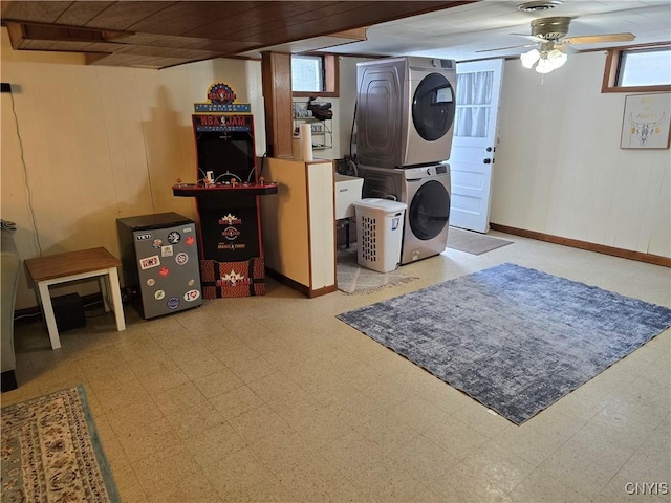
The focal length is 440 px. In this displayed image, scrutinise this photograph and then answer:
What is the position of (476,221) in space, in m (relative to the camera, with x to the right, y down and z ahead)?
(1.86, -0.39, 5.76)

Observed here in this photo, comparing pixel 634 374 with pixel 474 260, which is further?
pixel 474 260

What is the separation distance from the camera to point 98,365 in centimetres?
277

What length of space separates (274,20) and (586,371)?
259 centimetres

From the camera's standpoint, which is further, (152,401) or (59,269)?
(59,269)

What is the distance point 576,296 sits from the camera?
3.75 metres

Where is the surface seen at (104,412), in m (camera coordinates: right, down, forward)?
(-1.23, 0.86, 2.32)

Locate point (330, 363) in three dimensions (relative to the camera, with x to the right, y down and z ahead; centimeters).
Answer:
(-3, 71, 277)

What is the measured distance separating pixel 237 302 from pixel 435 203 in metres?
2.36

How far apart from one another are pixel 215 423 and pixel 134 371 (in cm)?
79

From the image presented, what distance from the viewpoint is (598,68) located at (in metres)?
4.63

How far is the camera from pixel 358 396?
2.44 meters

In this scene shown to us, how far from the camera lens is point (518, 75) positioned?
17.4 ft

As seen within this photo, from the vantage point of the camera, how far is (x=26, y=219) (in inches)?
128

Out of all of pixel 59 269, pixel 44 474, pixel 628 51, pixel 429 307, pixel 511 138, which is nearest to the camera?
pixel 44 474

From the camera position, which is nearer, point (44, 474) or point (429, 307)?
point (44, 474)

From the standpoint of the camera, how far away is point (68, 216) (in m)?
3.43

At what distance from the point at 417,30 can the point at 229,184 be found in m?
1.91

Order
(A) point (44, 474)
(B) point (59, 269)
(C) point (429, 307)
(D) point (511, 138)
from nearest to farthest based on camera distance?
(A) point (44, 474) < (B) point (59, 269) < (C) point (429, 307) < (D) point (511, 138)

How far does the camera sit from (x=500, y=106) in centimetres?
531

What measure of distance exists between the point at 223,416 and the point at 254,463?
1.29ft

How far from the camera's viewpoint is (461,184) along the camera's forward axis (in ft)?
19.2

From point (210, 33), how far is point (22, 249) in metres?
2.38
